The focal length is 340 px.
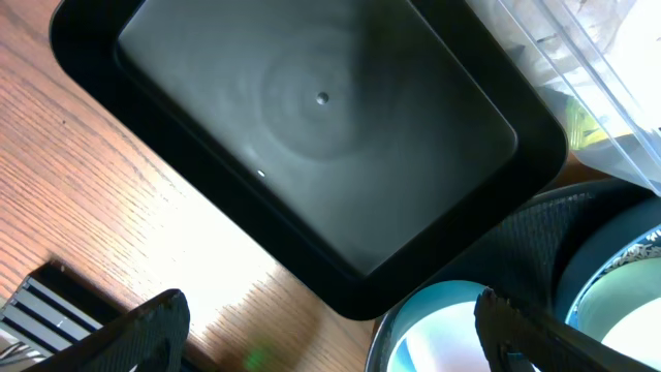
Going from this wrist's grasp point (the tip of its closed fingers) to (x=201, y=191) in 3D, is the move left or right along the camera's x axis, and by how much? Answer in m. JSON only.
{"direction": "left", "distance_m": 0.084}

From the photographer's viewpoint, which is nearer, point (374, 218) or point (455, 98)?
point (455, 98)

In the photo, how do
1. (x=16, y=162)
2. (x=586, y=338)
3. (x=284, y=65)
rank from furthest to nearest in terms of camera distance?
(x=16, y=162) > (x=284, y=65) > (x=586, y=338)

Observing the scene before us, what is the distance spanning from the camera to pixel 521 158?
0.239m

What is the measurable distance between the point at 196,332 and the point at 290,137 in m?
0.190

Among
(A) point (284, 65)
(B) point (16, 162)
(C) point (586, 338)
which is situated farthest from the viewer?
(B) point (16, 162)

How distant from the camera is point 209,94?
23.2 centimetres

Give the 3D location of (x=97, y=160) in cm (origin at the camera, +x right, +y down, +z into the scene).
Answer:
(-17.5, -1.9, 24.6)

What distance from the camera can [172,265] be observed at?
0.271 meters

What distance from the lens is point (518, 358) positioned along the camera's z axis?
0.081m

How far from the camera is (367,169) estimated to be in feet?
0.811

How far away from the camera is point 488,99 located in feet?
0.762

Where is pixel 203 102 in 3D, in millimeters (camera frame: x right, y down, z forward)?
(-91, -59, 234)

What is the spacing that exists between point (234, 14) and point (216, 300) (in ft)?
0.718

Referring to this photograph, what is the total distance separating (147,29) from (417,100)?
0.617 feet

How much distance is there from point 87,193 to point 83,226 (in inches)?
1.13

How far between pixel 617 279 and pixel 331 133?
0.236 metres

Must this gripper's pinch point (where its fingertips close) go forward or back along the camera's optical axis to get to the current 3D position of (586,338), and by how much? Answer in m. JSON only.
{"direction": "back", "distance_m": 0.031}

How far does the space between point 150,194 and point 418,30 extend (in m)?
0.226

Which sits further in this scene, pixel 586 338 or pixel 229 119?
pixel 229 119

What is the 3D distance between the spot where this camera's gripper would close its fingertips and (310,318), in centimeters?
20.6

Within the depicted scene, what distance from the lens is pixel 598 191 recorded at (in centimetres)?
24.6

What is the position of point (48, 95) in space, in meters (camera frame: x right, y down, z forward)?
(-0.201, -0.064, 0.233)

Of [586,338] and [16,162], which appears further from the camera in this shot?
[16,162]

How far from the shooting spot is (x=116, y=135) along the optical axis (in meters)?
0.241

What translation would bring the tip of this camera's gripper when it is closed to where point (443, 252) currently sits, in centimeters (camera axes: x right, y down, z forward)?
(8.0, 1.3, 14.5)

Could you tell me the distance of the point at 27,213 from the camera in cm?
25.8
